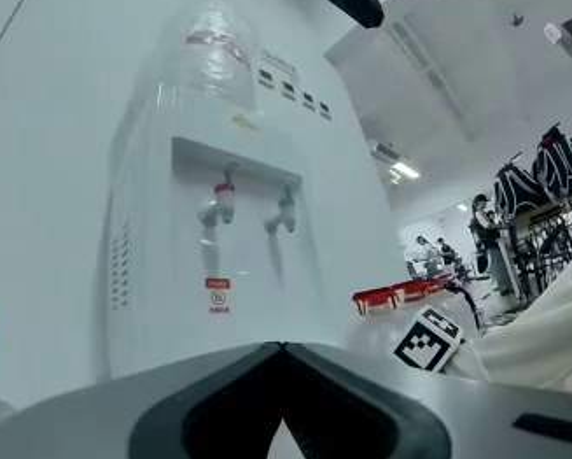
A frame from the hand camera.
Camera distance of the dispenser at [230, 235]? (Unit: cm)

36.7 centimeters

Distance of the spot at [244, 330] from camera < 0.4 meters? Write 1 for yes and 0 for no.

1

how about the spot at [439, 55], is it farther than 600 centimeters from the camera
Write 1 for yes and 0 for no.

0

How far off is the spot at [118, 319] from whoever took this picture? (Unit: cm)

33.7 centimeters

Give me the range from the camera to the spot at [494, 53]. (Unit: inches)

123.1 inches

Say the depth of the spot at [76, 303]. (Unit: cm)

39.2 centimeters

